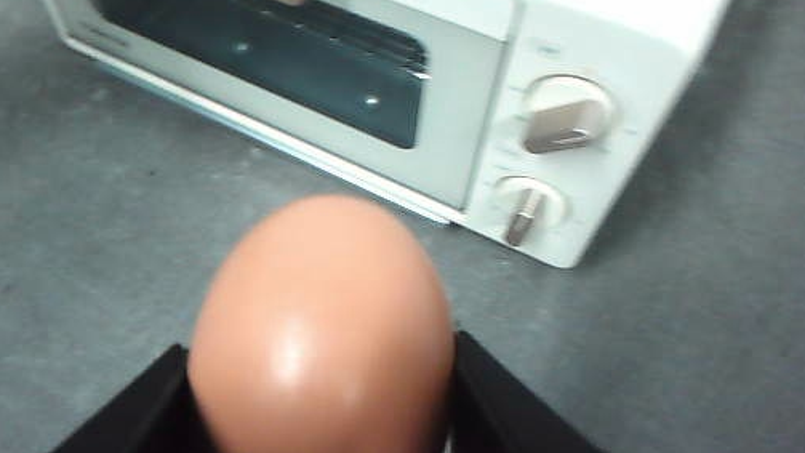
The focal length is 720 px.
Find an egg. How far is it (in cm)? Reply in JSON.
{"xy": [320, 367], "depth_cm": 9.1}
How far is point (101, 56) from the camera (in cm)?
48.4
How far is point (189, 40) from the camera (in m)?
0.421
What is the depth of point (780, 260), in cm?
41.8
